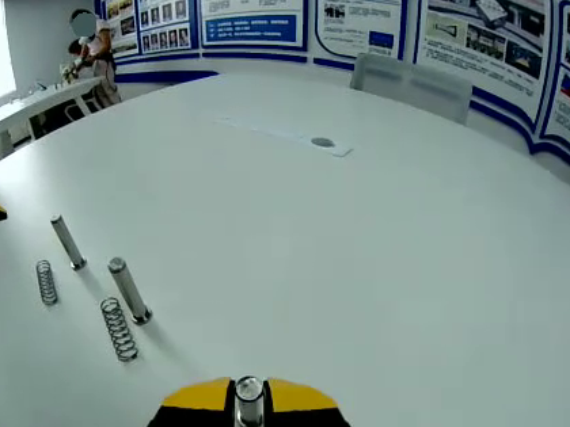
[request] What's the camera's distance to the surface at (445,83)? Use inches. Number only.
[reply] 30.5
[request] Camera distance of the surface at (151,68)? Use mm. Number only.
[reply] 2973
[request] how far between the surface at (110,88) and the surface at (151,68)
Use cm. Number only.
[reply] 122.7
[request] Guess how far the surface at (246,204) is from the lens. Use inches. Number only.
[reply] 12.1
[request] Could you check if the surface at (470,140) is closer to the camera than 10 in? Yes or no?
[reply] No.
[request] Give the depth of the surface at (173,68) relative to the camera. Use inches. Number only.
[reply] 110.3
